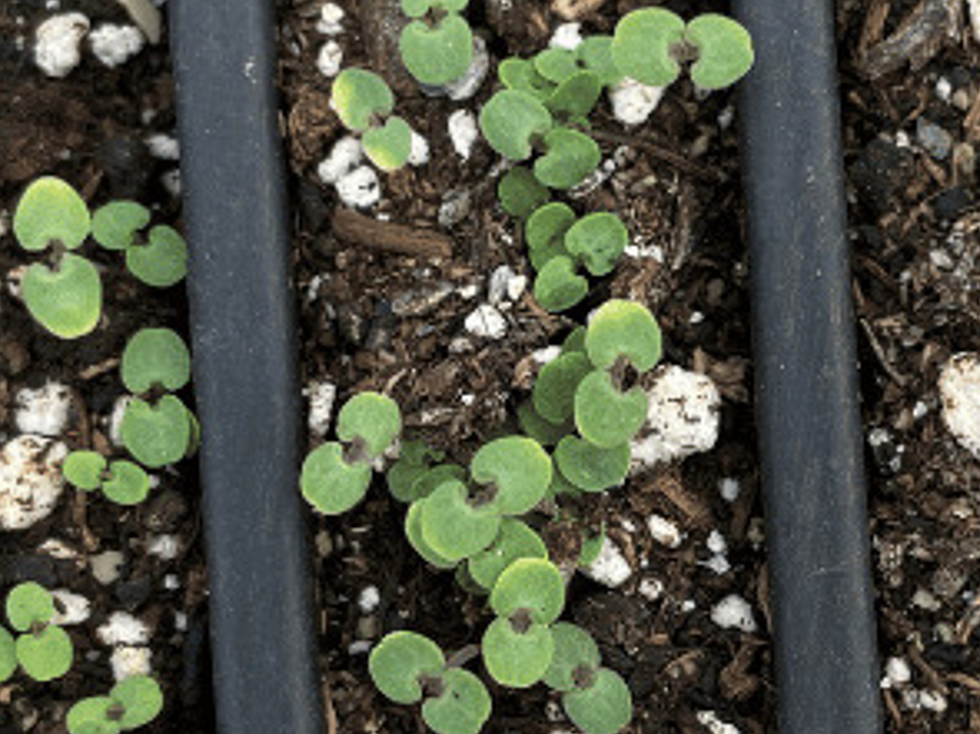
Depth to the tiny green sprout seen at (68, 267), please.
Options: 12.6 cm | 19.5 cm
12.6 cm
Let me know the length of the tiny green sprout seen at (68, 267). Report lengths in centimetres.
1.1 cm
